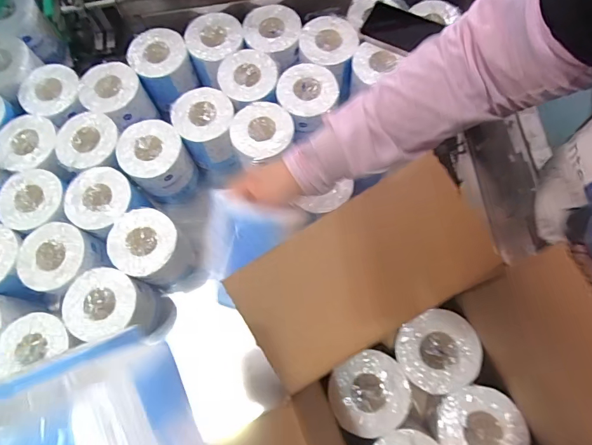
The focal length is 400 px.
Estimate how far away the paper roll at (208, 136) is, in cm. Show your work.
Endpoints: (207, 87), (207, 171)
Actual size ≈ 14.4 cm
Size in pixels = 171 - 87 = 84 px
Depth = focal length * actual size / size in pixels = 400 * 14.4 / 84 = 68.6 cm
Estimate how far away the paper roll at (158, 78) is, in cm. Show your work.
Endpoints: (143, 32), (183, 94)
Actual size ≈ 13.2 cm
Size in pixels = sqrt((183 - 143)^2 + (94 - 32)^2) = 74 px
Depth = focal length * actual size / size in pixels = 400 * 13.2 / 74 = 71.4 cm
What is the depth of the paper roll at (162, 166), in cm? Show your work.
Endpoints: (136, 123), (180, 201)
Actual size ≈ 14.9 cm
Size in pixels = sqrt((180 - 136)^2 + (201 - 123)^2) = 90 px
Depth = focal length * actual size / size in pixels = 400 * 14.9 / 90 = 66.2 cm
